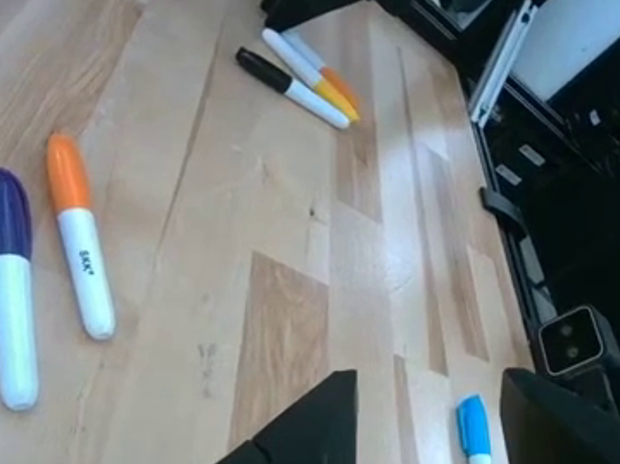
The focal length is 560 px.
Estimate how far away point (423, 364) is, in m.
0.324
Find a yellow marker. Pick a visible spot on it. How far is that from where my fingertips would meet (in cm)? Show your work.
Where the fingertips would meet: pixel (435, 398), depth ~ 11.0 cm
Yellow marker: pixel (297, 62), depth ~ 39.2 cm
Forward = object depth - fingertip depth = 39.2 - 11.0 = 28.2 cm
Right of the fingertips ~ -7.0 cm
Down from the fingertips ~ -18.6 cm
Straight-line distance = sqrt(forward**2 + right**2 + down**2) = sqrt(28.2**2 + (-7.0)**2 + (-18.6)**2) = 34.5 cm
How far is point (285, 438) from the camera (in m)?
0.074
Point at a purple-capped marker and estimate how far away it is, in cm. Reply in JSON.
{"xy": [6, 197], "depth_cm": 19.2}
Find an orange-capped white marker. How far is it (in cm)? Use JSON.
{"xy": [63, 156], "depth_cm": 21.8}
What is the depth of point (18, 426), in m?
0.169
